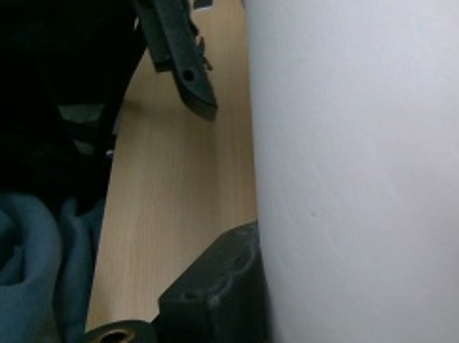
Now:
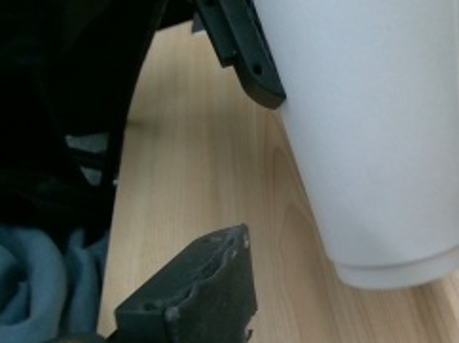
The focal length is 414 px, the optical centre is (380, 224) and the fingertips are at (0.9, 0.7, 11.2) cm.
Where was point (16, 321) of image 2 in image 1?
[11, 282]
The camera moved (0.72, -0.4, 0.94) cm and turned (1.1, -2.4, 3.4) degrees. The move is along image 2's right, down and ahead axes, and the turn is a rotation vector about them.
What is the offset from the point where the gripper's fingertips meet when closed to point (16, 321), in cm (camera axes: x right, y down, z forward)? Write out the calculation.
Same point in image 1: (11, 282)
Lens distortion: small
Without the rotation = (11, 282) rotated by (-1.1, 2.4, -3.4) degrees = (44, 309)
Disparity in x = 44 - 16 = 28 px
Pixels from centre = 44 - 380 = -336 px
Depth = (focal length · move right - pixels from centre · move ahead) / disparity = (414 · 0.72 - (-336) · 0.94) / 28 = (298.08 - (-315.84)) / 28 = 613.92 / 28 = 21.9 cm
Right of the camera ≈ -19.5 cm
Down from the camera ≈ 5.2 cm
Offset = (right, down, depth) - fingertips = (-19.5, 5.2, 21.9) - (0.9, 0.7, 11.2) = (-20.4, 4.5, 10.7) cm
Would closing now pinch that exact spot? no
